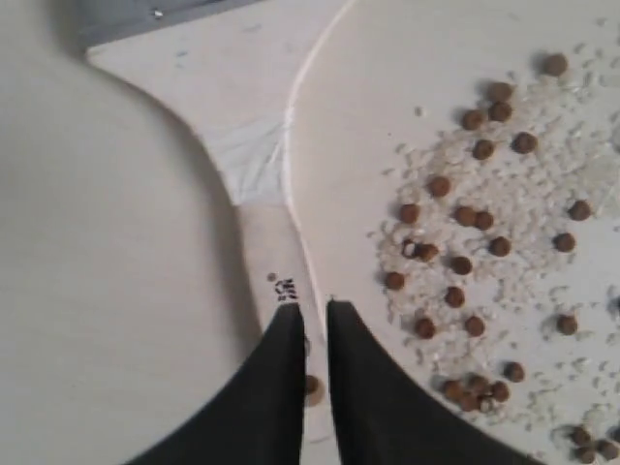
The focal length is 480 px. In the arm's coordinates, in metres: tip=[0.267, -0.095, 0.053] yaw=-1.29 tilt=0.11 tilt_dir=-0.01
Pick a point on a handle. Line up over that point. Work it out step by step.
Handle: at (281, 278)
Where the gripper would land: (307, 248)
Gap right in the picture ~ -0.010 m
Gap up in the picture ~ -0.013 m
Picture right, in the arm's axes = (cos(yaw), sin(yaw)) = (cos(-1.29), sin(-1.29)) = (0.277, -0.961)
Picture up, in the arm's axes = (-sin(yaw), cos(yaw)) = (0.961, 0.277)
Move = gap right * picture right + gap up * picture up = -0.010 * (0.277, -0.961) + (-0.013) * (0.961, 0.277) = (-0.015, 0.006) m
New position = tip + move = (0.267, -0.095) + (-0.015, 0.006) = (0.252, -0.089) m
Distance to move = sqrt((-0.015)**2 + 0.006**2) = 0.016 m
Lined up already (within 0.02 m)? 0.016 < 0.02, so yes
